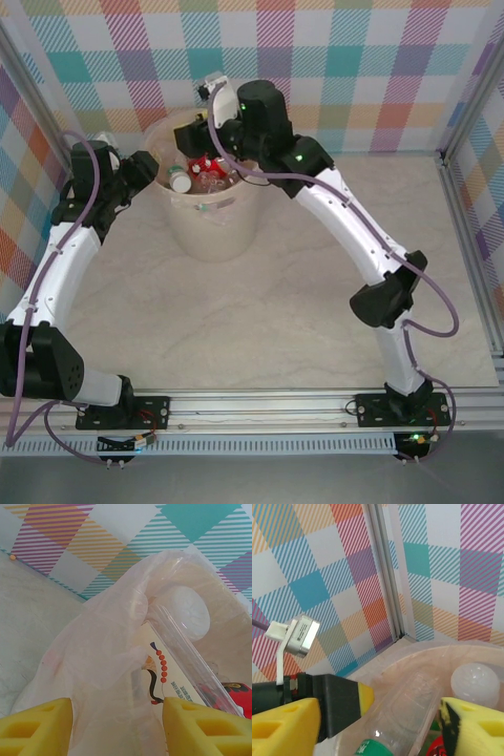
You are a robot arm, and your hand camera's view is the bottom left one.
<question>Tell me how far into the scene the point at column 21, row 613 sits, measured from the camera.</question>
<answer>378 millimetres</answer>
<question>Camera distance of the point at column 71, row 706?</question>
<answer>89 millimetres</answer>
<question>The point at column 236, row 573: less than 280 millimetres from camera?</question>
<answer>no</answer>
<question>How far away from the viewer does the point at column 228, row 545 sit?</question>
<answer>382 millimetres</answer>
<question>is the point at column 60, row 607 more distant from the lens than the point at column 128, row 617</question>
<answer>yes</answer>
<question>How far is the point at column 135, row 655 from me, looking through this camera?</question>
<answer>90 millimetres</answer>
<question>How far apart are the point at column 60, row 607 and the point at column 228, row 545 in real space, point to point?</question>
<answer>350 millimetres</answer>
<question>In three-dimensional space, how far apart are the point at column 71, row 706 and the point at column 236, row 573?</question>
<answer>448 millimetres</answer>
